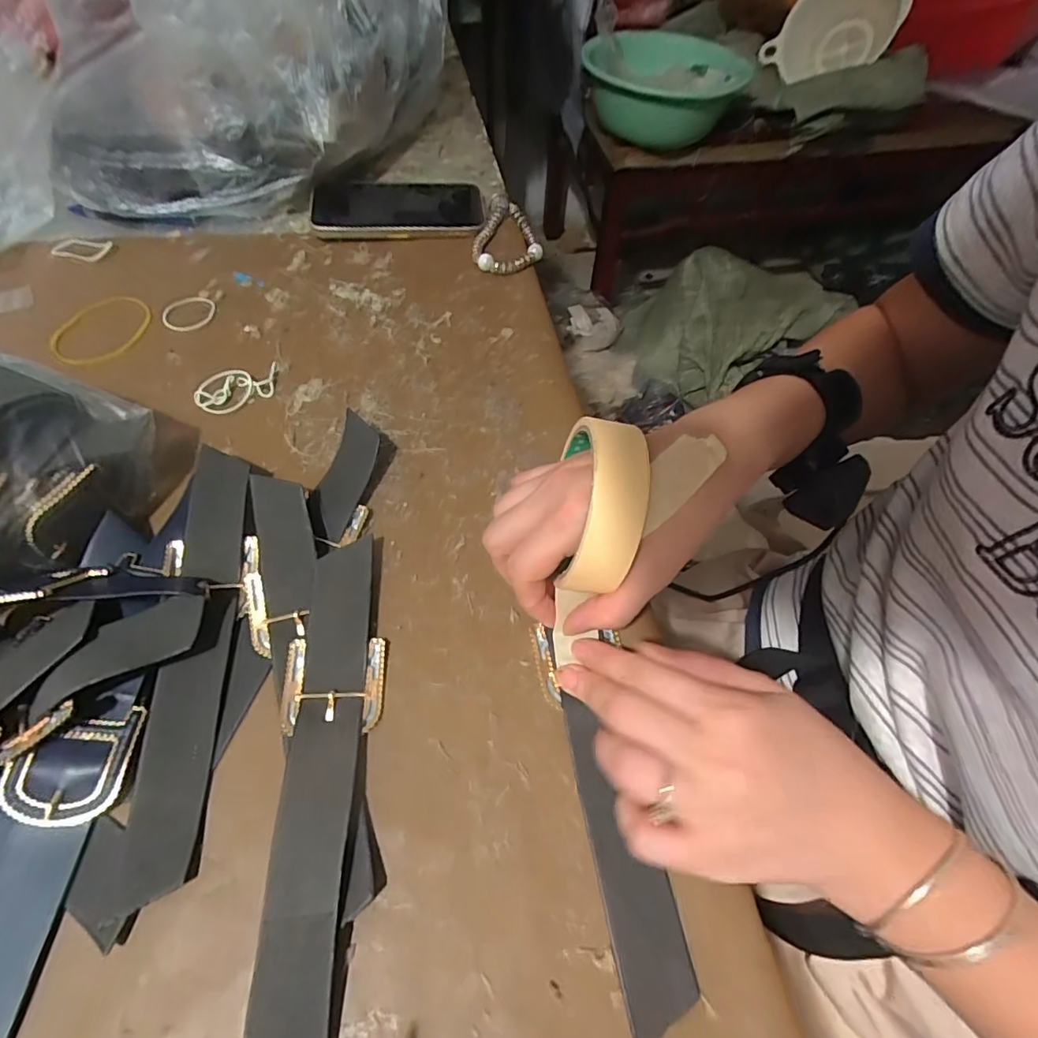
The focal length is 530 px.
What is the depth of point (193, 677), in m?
0.27
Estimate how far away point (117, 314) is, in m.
0.40
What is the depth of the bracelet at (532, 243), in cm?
48.3
